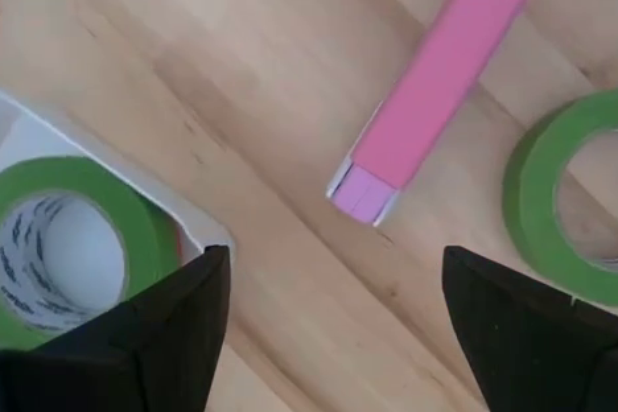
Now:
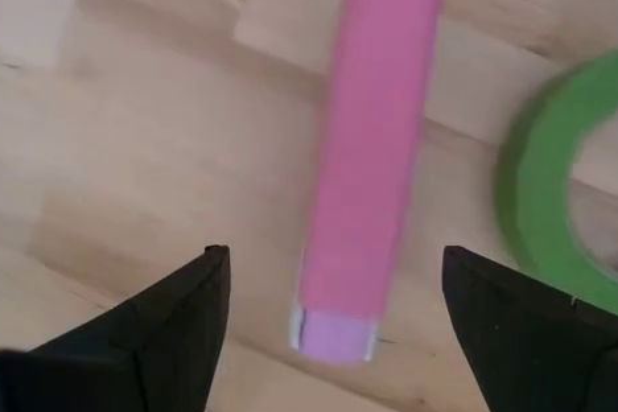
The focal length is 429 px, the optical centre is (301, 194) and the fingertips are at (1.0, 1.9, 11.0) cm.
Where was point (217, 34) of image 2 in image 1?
out of view
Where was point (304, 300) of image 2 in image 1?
[356, 158]
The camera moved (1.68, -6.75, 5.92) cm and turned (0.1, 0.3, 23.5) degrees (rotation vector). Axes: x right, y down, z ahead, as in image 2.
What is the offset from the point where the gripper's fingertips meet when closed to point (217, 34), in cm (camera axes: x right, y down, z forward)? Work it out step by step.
Same point in image 1: out of view, so can't triangulate
Depth: about 20.6 cm
Right of the camera = (x - centre x) * depth / focal length = (217 - 301) * 20.6 / 429 = -4.0 cm
Down from the camera = (y - centre y) * depth / focal length = (34 - 194) * 20.6 / 429 = -7.7 cm
From the fingertips = (right, down, depth) - fingertips = (-4.0, -7.7, 20.6) - (1.0, 1.9, 11.0) = (-5.0, -9.6, 9.6) cm
Between the fingers? no
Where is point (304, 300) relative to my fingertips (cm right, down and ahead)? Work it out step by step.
Same point in image 1: (356, 158)
Lens distortion: small
Corrected for the turn = (356, 158) rotated by (-0.1, -0.3, -23.5) degrees = (335, 140)
Shift in y = 140 - 300 = -160 px
Pixels from centre = 140 - 194 = -54 px
Depth = (focal length * move down - pixels from centre * move ahead) / shift = (429 * (-6.75) - (-54) * 5.92) / (-160) = (-2895.75 - (-319.68)) / (-160) = -2576.07 / (-160) = 16.1 cm
Right of the camera = (x - centre x) * depth / focal length = (304 - 301) * 16.1 / 429 = 0.1 cm
Down from the camera = (y - centre y) * depth / focal length = (300 - 194) * 16.1 / 429 = 4.0 cm
From the fingertips = (right, down, depth) - fingertips = (0.1, 4.0, 16.1) - (1.0, 1.9, 11.0) = (-0.9, 2.1, 5.1) cm
Between the fingers? no
